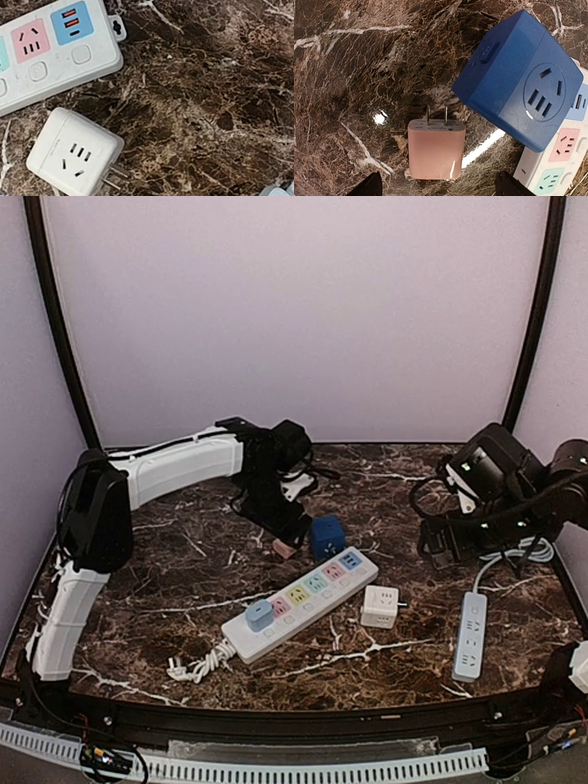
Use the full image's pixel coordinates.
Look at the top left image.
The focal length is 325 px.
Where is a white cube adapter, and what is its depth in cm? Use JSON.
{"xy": [75, 154], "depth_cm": 23.5}
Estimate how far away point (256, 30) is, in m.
0.300
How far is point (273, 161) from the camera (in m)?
0.286
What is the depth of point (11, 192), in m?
0.290
